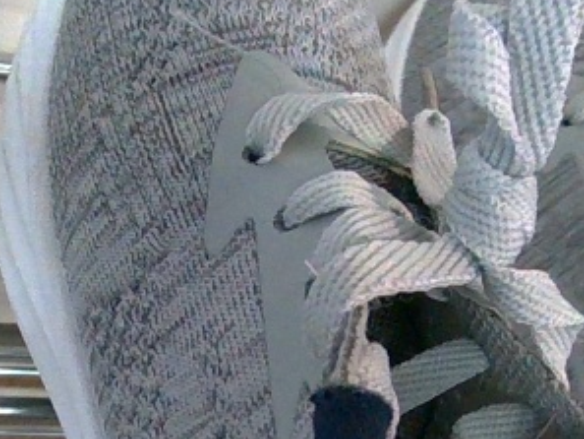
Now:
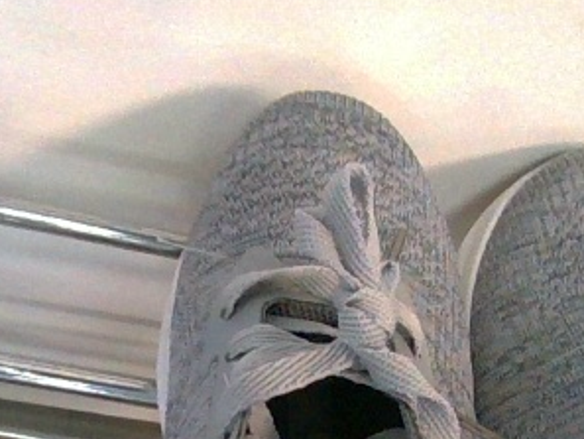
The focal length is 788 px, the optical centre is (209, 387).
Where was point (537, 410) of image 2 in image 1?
hidden
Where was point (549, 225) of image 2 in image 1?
hidden
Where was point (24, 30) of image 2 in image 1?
out of view
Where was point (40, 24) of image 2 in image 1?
out of view
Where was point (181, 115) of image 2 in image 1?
out of view
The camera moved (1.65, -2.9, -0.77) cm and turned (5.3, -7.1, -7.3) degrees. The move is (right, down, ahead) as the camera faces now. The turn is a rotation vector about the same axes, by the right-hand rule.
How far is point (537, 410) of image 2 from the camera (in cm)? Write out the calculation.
In image 1: hidden, so can't triangulate
Depth ≈ 22.9 cm
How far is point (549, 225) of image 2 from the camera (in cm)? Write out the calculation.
In image 1: hidden, so can't triangulate
Depth ≈ 25.3 cm
